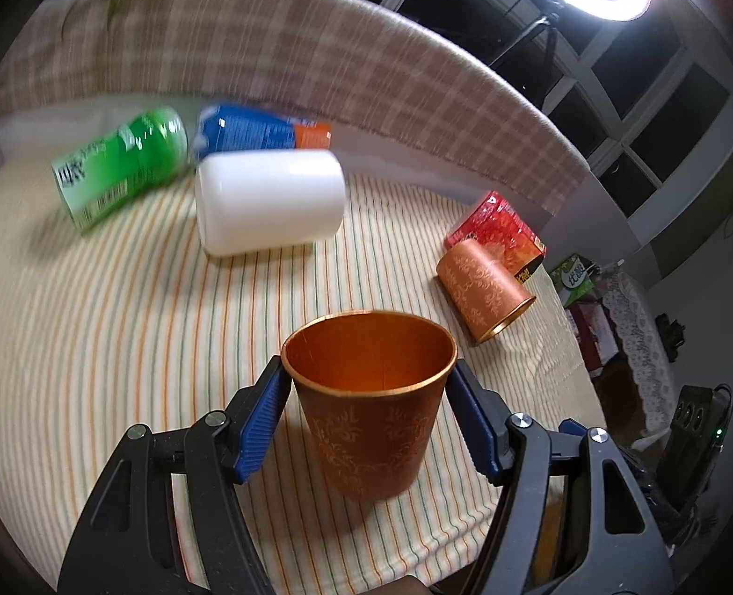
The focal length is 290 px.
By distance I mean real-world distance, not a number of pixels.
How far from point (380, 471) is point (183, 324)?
145mm

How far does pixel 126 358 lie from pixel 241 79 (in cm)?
25.2

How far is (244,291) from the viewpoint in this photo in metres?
0.190

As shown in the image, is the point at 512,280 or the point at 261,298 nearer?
the point at 261,298

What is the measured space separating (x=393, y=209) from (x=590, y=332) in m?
0.647

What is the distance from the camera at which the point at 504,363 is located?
0.273m

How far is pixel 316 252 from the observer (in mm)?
239

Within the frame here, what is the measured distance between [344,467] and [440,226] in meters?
0.310

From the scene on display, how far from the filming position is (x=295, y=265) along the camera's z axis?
0.728ft

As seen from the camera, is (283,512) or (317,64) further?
(317,64)

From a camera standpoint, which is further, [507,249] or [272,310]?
[507,249]

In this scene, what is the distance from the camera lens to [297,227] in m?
0.188

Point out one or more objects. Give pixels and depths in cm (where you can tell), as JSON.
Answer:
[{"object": "orange patterned cup", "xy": [369, 404], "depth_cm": 8.7}, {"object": "green bottle", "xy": [121, 174]}]

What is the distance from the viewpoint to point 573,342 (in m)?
0.373

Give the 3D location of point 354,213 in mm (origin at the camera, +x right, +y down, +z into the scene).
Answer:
(-12, -86, 287)

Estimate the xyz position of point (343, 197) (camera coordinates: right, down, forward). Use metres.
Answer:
(-0.016, -0.070, 0.193)

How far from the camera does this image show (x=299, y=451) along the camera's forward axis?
0.152 metres

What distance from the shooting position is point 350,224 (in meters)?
0.275
